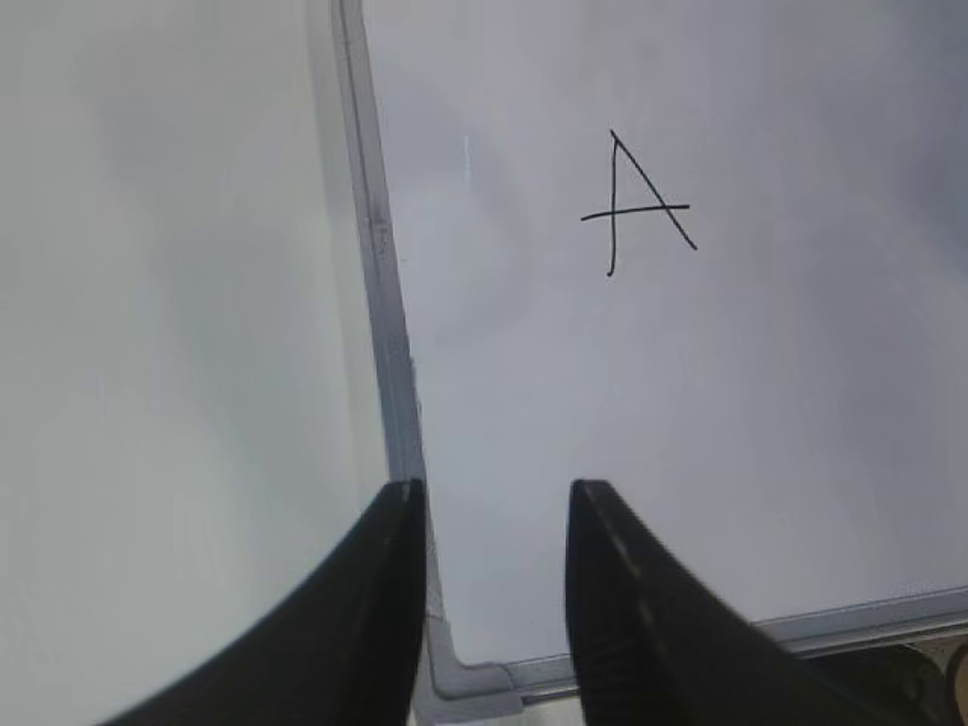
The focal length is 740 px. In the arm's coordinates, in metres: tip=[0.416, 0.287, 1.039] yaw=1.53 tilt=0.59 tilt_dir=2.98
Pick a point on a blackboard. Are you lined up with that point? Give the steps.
Blackboard: pixel (397, 348)
Where the gripper would land: (453, 522)
Offset right in the picture: about -0.029 m
Offset up in the picture: about 0.085 m
Picture right, in the arm's axes = (cos(yaw), sin(yaw)) = (cos(1.53), sin(1.53)) = (0.041, 0.999)
Picture up, in the arm's axes = (-sin(yaw), cos(yaw)) = (-0.999, 0.041)
Move = offset right * picture right + offset up * picture up = -0.029 * (0.041, 0.999) + 0.085 * (-0.999, 0.041) = (-0.086, -0.025) m
Goal = tip + move = (0.416, 0.287) + (-0.086, -0.025) = (0.330, 0.262) m
Distance to move = sqrt((-0.086)^2 + (-0.025)^2) = 0.090 m
Lined up (within 0.02 m)? 0.090 >= 0.02, so no
